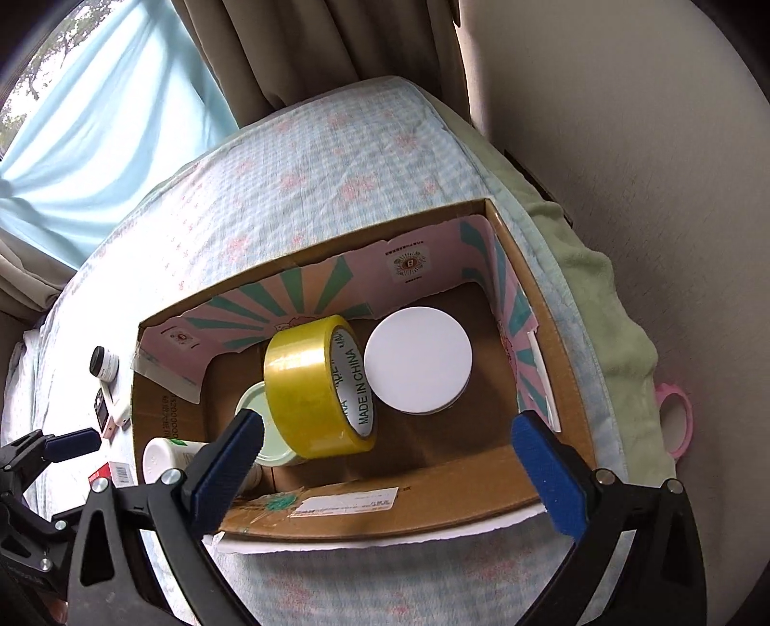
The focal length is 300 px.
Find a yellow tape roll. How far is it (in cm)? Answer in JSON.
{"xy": [308, 390], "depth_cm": 15.5}
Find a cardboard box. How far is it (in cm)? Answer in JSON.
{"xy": [568, 385], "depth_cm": 11.6}
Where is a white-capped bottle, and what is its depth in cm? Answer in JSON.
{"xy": [161, 460], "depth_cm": 14.2}
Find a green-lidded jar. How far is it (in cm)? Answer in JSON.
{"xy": [250, 400], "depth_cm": 21.5}
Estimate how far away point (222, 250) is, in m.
0.345
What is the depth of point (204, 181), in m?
0.439
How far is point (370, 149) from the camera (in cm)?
35.2
